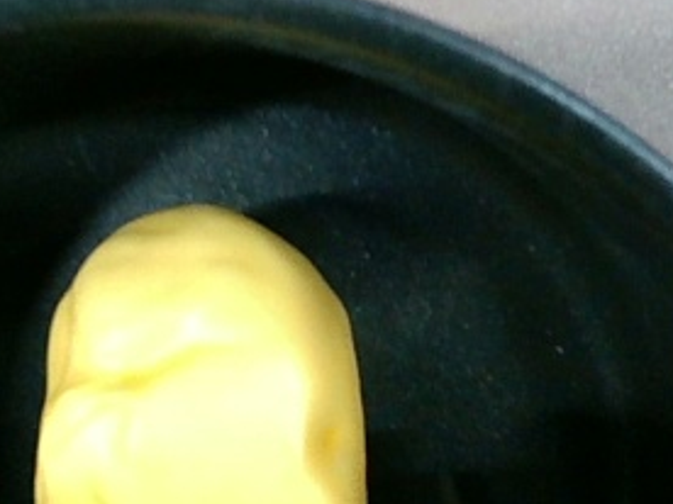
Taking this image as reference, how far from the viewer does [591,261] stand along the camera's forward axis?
0.163 m

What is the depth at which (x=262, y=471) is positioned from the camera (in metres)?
0.132

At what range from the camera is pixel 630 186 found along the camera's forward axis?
0.096m

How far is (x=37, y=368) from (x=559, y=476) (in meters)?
0.096

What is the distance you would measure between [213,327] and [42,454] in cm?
3.1

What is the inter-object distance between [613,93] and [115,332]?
3.97 inches

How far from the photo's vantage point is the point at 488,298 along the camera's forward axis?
0.170 metres

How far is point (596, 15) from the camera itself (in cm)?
17.4

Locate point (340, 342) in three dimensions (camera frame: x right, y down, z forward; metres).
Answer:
(0.000, 0.013, 0.142)

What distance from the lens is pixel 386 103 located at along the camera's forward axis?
163 millimetres

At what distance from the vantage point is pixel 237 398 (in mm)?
133

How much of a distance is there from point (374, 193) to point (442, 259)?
1.7cm

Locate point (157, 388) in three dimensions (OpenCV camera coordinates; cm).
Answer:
(-2.5, 1.9, 13.3)

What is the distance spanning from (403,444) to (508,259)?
39 mm

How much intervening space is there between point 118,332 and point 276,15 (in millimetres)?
65

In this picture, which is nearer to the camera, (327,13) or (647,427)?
(327,13)

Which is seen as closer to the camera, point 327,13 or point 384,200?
point 327,13

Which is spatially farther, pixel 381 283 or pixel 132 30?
pixel 381 283

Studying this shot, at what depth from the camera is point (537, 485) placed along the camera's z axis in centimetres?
17.5

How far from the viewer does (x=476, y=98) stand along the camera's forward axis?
0.092m

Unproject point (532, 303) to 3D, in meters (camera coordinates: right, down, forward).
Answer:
(0.034, 0.009, 0.169)
